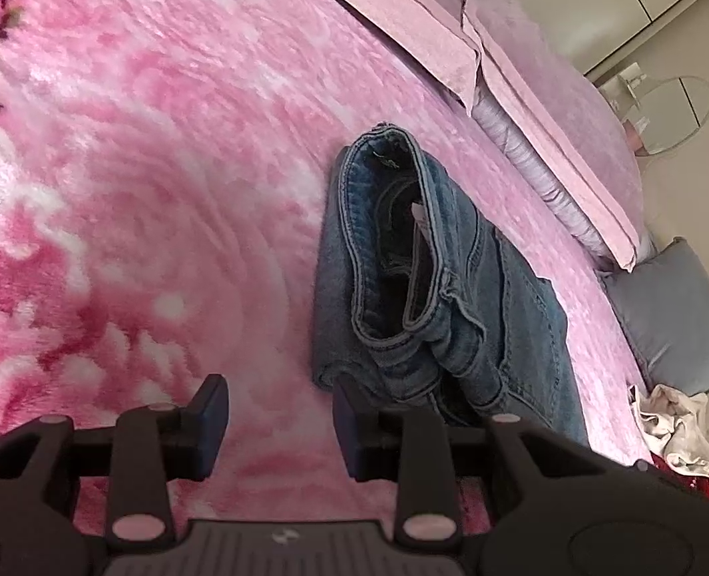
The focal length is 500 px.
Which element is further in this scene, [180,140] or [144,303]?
[180,140]

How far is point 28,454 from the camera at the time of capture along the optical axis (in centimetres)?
7.5

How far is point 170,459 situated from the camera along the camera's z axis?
3.53 inches

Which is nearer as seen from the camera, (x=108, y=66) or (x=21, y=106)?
(x=21, y=106)

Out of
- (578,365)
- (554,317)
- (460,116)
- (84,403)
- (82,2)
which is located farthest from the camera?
(460,116)

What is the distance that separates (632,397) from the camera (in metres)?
0.878

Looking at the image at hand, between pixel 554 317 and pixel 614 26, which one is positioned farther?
pixel 614 26

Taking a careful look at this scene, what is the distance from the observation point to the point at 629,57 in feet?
6.871

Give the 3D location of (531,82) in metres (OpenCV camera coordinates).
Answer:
(0.349, -0.382, 0.851)

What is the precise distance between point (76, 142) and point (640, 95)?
8.197 ft

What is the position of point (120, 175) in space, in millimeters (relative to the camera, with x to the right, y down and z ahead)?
(-105, -51, 204)

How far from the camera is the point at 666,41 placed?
195.7cm

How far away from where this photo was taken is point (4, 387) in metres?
0.122

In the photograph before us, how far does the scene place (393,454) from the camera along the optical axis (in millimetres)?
97

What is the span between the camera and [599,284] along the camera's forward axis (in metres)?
1.139

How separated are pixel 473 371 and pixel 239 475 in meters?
0.112

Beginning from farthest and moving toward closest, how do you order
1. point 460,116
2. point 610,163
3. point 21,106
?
point 610,163
point 460,116
point 21,106

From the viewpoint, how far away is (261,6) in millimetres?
475

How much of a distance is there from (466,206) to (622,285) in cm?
101.7

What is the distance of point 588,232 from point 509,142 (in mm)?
341

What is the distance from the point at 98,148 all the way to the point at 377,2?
611 millimetres

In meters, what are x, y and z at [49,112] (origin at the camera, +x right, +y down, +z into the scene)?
(-0.136, -0.080, 0.184)

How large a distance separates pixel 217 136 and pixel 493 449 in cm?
24.7
